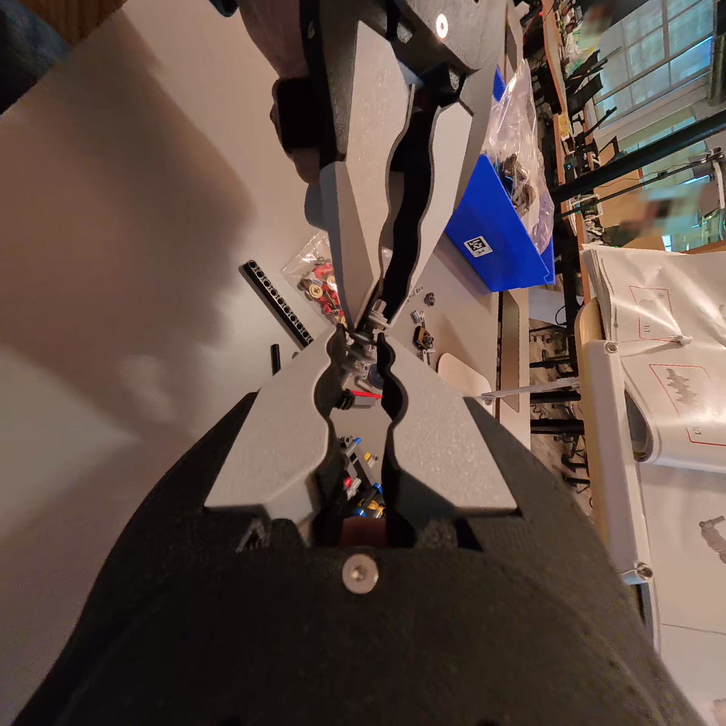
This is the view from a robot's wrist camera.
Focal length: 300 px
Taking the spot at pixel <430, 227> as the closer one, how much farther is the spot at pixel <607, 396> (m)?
0.146 meters
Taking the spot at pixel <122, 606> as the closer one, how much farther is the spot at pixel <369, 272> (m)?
0.075 meters
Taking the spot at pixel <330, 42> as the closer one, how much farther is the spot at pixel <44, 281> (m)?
0.056 meters
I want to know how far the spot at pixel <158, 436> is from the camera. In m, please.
0.174 meters
